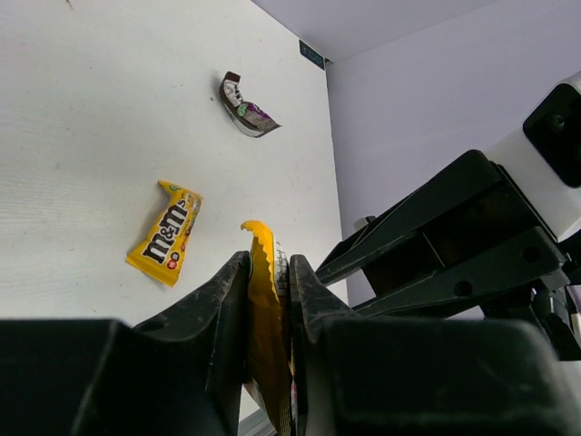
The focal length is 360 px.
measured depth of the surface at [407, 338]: 3.3 cm
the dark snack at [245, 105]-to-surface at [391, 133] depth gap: 28.2 cm
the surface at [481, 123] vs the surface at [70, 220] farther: The surface at [481, 123]
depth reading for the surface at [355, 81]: 88.0 cm
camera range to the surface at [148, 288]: 42.0 cm
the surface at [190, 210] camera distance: 44.2 cm
